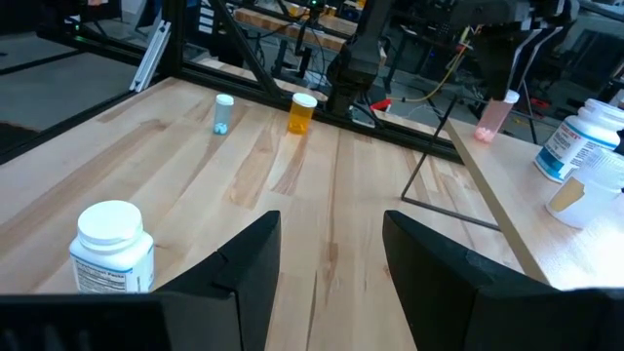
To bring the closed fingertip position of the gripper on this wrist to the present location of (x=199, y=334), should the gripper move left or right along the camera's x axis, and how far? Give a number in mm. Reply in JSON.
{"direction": "left", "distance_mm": 25}

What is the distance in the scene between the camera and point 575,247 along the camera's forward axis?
9.26 inches

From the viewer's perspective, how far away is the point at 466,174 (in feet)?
2.173

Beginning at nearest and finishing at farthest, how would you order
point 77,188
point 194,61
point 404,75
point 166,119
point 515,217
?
point 515,217, point 77,188, point 166,119, point 194,61, point 404,75

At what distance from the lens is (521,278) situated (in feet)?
0.213

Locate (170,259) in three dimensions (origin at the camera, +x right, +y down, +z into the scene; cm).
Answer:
(-13.5, 8.2, 30.7)

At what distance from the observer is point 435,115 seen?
357.5 cm

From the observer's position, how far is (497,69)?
0.330m

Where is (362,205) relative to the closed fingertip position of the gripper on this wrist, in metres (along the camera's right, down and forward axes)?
(0.066, 0.025, 0.360)

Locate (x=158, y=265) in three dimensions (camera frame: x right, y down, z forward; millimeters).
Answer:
(-142, 85, 299)

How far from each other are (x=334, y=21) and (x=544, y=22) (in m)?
1.658

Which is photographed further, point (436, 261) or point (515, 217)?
point (515, 217)

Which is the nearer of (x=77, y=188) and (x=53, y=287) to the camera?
(x=53, y=287)

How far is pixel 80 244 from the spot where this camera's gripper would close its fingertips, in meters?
0.203

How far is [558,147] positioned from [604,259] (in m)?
0.145

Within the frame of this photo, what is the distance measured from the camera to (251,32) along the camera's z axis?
1.761 meters

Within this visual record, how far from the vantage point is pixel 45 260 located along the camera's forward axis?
27.3 cm

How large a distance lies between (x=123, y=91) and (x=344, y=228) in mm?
464

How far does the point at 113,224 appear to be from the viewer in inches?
8.77

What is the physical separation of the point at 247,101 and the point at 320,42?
1168 millimetres

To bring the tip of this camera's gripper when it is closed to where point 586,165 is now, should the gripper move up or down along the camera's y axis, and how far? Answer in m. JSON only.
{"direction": "up", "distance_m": 0.026}

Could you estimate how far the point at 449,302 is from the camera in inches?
2.72

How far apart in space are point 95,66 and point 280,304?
316.1 centimetres

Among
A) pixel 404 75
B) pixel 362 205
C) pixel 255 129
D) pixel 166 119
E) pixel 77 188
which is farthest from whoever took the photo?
pixel 404 75

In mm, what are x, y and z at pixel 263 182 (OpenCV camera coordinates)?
(-65, 10, 451)

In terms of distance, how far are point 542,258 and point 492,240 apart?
299 millimetres

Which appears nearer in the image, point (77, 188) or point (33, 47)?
point (77, 188)
